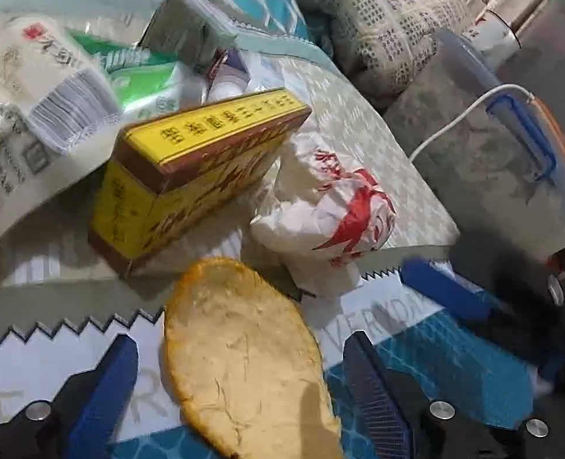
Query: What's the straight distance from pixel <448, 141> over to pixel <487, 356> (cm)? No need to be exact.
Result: About 40 centimeters
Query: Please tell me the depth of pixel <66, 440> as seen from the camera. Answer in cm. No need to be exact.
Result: About 6 centimeters
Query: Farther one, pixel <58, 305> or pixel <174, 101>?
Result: Pixel <174, 101>
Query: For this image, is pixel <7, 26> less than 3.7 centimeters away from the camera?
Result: No
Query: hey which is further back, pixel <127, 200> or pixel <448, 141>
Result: Pixel <448, 141>
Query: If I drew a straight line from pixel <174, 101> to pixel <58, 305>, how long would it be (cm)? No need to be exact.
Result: About 9 centimeters
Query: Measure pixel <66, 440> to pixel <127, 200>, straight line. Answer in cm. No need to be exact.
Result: About 7 centimeters
